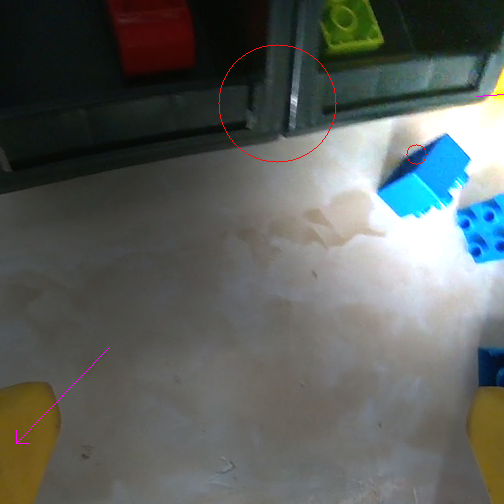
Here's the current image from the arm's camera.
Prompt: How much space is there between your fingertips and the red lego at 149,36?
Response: 6.1 inches

